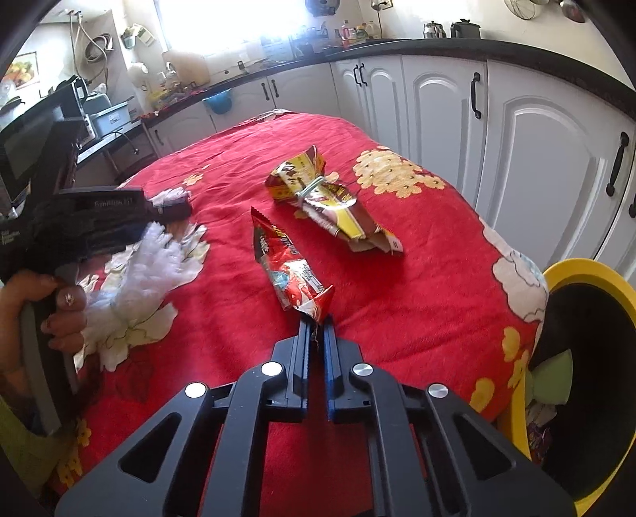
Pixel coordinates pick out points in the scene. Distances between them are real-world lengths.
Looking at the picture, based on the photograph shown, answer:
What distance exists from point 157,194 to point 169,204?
20.0cm

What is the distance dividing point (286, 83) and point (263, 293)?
1.578m

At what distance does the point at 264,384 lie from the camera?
7.1cm

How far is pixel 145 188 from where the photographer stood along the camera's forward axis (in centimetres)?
36.5

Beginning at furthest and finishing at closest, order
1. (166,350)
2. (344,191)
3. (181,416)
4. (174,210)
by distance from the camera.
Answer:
(174,210) → (344,191) → (166,350) → (181,416)

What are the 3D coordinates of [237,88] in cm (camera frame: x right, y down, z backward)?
(-48.4, -106.7, -117.4)

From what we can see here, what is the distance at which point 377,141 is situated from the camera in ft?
3.744

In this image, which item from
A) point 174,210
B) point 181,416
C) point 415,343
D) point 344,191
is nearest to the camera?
point 181,416

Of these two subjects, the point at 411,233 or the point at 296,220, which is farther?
the point at 296,220

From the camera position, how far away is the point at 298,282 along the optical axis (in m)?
0.128

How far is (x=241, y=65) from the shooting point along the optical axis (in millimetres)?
1419

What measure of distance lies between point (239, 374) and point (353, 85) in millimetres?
1413

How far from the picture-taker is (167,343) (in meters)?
0.132

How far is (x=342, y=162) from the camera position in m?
0.231

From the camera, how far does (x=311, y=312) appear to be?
113mm

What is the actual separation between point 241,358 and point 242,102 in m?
1.588

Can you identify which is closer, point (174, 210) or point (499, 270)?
point (499, 270)

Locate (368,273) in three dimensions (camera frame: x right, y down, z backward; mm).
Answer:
(31, 7, -141)

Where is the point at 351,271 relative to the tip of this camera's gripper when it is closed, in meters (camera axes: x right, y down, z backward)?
(0.020, -0.030, -0.016)

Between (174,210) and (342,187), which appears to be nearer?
(342,187)

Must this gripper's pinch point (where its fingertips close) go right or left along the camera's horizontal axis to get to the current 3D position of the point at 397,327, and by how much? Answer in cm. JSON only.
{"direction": "right", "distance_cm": 3.9}

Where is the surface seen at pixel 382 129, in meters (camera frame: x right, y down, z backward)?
(0.322, -0.644, -1.038)

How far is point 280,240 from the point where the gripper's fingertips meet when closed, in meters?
0.058

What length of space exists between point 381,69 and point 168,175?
926 millimetres

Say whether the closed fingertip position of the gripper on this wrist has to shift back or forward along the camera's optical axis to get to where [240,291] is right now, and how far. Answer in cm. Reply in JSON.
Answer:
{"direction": "forward", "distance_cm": 2.2}

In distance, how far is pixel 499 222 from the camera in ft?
1.744

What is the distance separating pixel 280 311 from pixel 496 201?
2.178 ft
